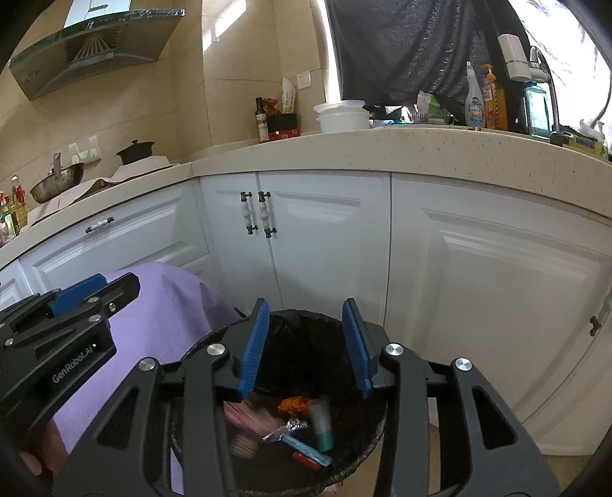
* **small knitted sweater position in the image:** small knitted sweater not visible
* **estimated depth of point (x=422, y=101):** 0.63 metres
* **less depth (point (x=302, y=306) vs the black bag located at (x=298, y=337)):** the black bag located at (x=298, y=337)
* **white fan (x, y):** white fan not found
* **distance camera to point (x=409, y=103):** 0.69 metres
